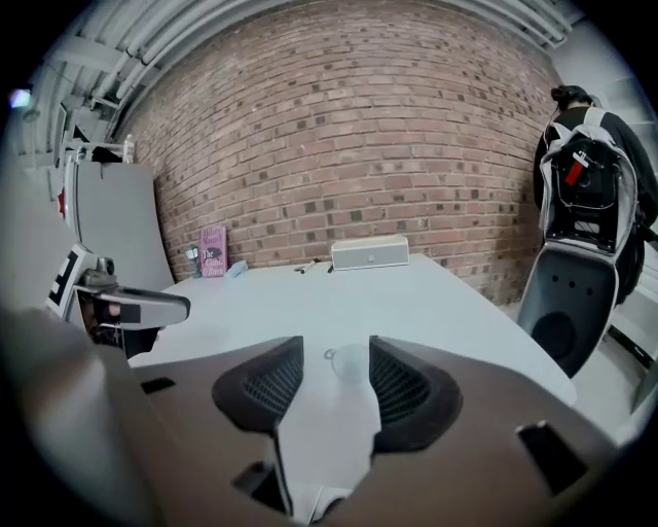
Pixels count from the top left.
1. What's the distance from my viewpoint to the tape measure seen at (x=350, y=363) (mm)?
180 mm
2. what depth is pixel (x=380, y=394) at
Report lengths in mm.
86 mm
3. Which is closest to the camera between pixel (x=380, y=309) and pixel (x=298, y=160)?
pixel (x=380, y=309)
